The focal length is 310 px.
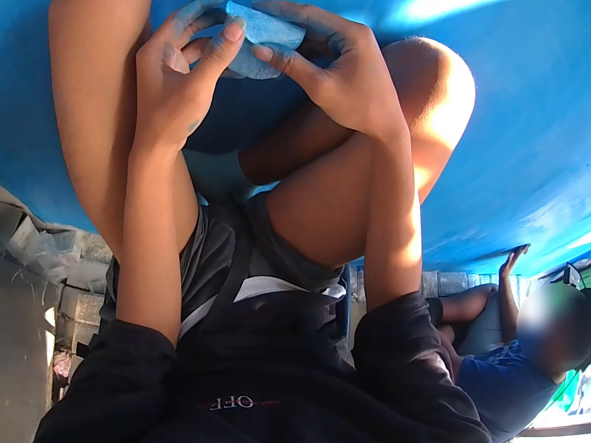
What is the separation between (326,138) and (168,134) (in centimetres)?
22.1

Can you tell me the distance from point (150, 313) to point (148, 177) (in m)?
0.154

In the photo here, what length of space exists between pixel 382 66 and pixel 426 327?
27.5cm

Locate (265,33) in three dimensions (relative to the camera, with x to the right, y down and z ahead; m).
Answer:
(-0.014, -0.143, 0.204)

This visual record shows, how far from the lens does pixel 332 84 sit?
0.709 ft

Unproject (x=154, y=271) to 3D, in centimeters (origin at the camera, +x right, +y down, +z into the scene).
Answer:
(-13.9, 5.2, 28.2)

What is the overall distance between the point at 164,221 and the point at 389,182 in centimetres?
21.5

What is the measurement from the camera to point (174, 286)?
31.0cm

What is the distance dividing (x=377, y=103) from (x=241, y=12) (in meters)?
0.126

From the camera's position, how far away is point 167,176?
0.253 meters

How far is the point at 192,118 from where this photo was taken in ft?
0.682

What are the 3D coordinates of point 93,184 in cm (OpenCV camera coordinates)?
(-19.1, -3.5, 24.7)

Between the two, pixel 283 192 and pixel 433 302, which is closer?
pixel 283 192

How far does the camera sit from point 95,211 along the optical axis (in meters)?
0.266

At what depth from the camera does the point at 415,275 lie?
343 millimetres

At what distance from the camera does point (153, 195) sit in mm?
246

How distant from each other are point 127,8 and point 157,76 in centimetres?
7.2

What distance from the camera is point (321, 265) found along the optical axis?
422 mm

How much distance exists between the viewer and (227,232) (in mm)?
406
